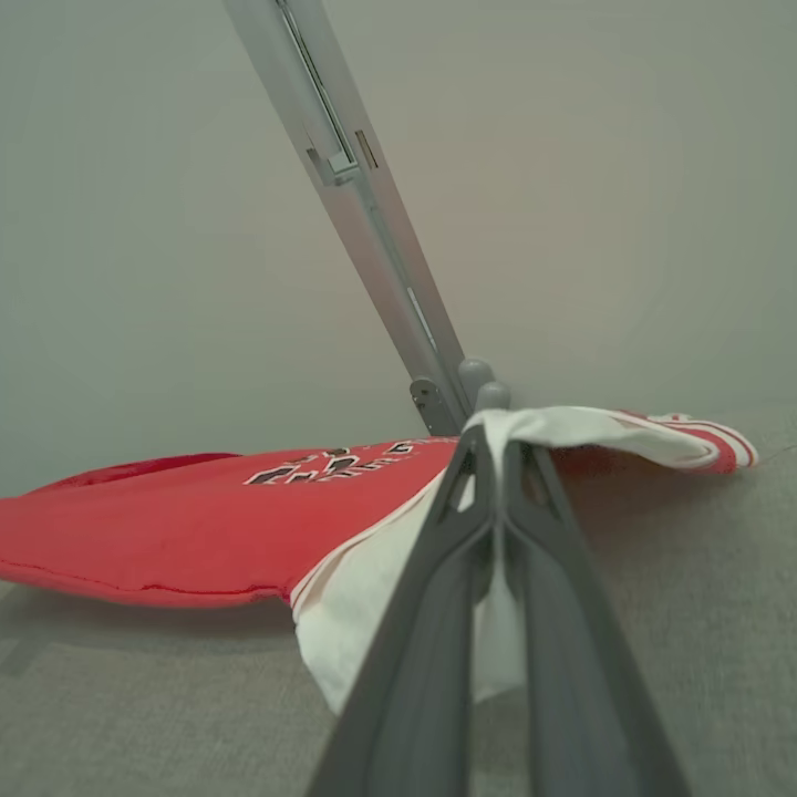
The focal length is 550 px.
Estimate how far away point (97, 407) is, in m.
0.753
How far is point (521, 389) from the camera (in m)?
0.621
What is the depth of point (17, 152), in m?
0.551
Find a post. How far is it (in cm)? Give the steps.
Position in the image: (356, 209)
Edge pixels: (331, 221), (398, 188)
Apparent span = √((398 - 331)² + (221 - 188)²) = 75 px
Real span ≈ 7.5 cm
Depth = focal length · real span / apparent span = 550 · 7.5 / 75 = 55.0 cm
